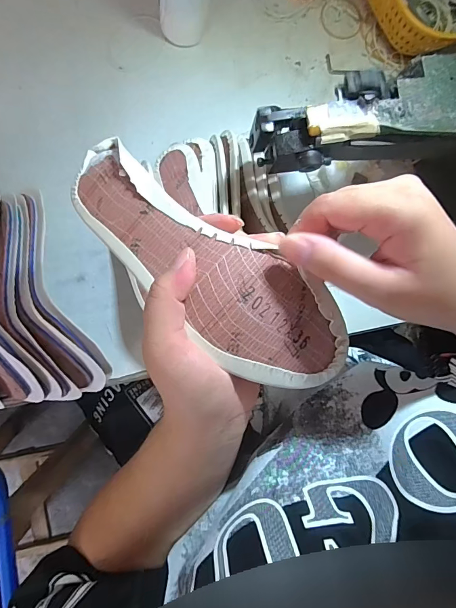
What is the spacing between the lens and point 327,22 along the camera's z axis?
0.452 metres

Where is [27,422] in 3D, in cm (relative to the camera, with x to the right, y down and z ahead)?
(-59.3, 34.6, 117.6)

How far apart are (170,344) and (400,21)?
1.513 ft

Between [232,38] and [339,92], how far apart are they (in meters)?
0.258

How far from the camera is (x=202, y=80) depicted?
1.472 ft

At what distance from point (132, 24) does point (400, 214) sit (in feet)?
1.461

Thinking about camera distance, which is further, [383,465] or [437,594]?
[383,465]

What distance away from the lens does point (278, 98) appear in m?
0.456

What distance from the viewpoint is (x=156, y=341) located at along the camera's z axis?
0.201 metres

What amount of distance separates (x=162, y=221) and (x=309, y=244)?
93 mm

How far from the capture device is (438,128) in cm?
28.2

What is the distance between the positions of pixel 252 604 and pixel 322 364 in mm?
127

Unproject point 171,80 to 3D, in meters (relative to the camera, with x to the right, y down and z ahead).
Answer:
(-0.068, -0.278, 0.444)

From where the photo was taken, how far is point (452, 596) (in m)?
0.183

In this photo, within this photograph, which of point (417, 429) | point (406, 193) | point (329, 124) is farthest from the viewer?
point (329, 124)

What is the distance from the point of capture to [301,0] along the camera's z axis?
1.470 feet

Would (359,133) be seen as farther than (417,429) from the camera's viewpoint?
Yes

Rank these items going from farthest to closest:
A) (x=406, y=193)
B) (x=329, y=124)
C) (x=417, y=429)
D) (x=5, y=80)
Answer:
(x=5, y=80) → (x=329, y=124) → (x=417, y=429) → (x=406, y=193)

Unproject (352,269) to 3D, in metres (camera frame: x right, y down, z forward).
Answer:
(0.066, -0.019, 0.195)

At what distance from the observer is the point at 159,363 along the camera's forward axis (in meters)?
0.203

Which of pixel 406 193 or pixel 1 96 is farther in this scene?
pixel 1 96

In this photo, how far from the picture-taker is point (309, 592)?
0.648ft

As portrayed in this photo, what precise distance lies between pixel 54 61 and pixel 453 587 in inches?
22.55
